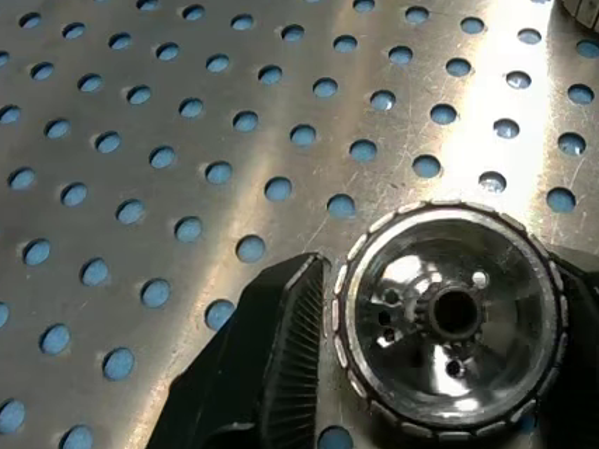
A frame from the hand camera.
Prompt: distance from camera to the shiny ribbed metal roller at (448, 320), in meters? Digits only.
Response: 0.093

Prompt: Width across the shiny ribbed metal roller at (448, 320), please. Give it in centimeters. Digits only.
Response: 3.9

